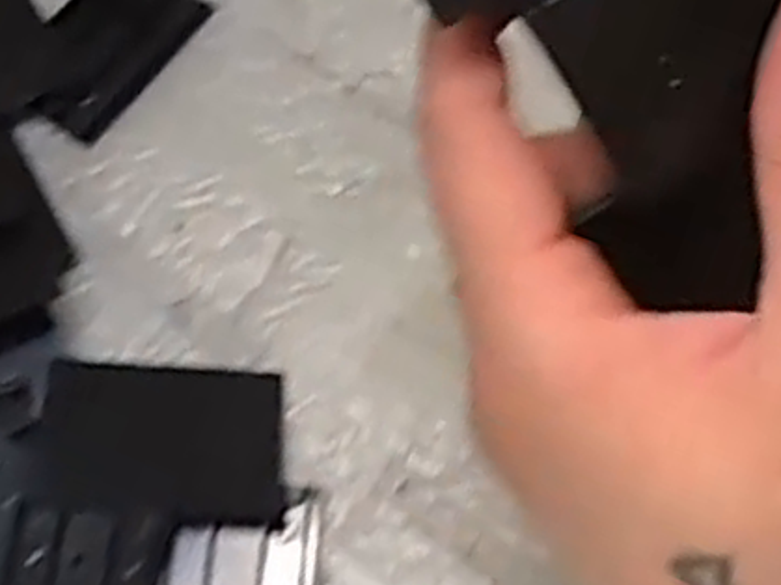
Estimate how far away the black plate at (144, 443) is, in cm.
29.6
